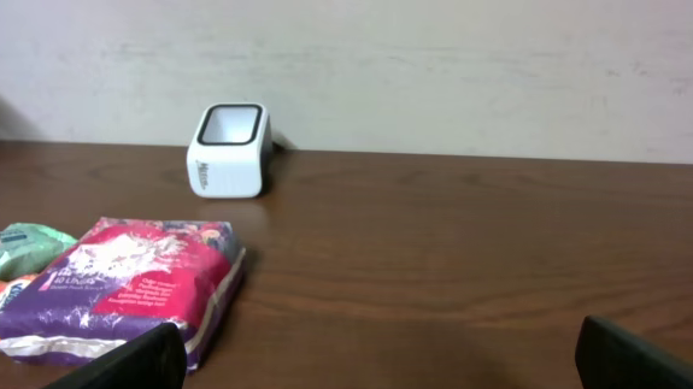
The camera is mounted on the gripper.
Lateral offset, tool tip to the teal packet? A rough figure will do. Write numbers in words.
thirty centimetres to the left
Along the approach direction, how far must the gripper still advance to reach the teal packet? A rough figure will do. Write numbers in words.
twenty-two centimetres
